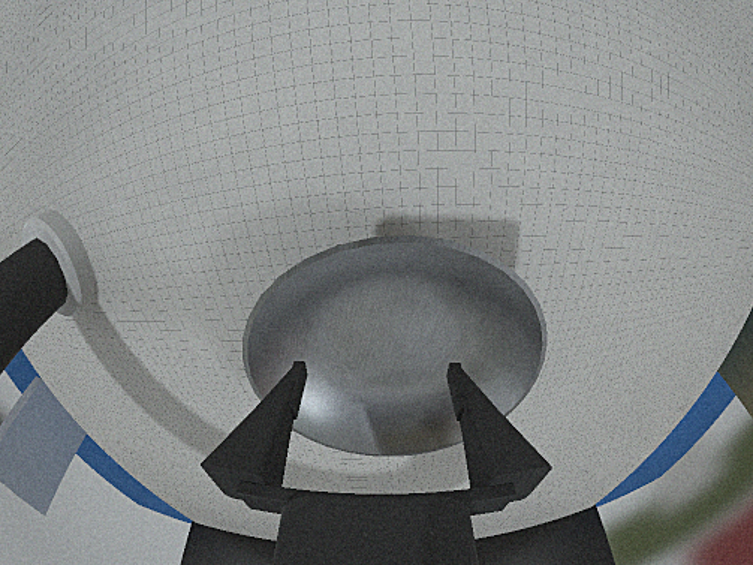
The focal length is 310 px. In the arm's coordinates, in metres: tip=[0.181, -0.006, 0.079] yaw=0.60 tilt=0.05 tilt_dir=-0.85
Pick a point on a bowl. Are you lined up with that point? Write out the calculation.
Bowl: at (394, 340)
Spot straight below the gripper: (377, 333)
Gap right in the picture ≈ 0.011 m
Gap up in the picture ≈ -0.007 m
Picture right, in the arm's axes = (cos(yaw), sin(yaw)) = (cos(0.60), sin(0.60)) = (0.825, 0.565)
Picture up, in the arm's axes = (-sin(yaw), cos(yaw)) = (-0.565, 0.825)
Move = gap right × picture right + gap up × picture up = 0.011 × (0.825, 0.565) + (-0.007) × (-0.565, 0.825) = (0.013, 0.000) m
Goal = tip + move = (0.181, -0.006) + (0.013, 0.000) = (0.194, -0.006) m
Length of the move = √(0.013² + 0.000²) = 0.013 m
Lined up (within 0.02 m)? 0.013 < 0.02, so yes
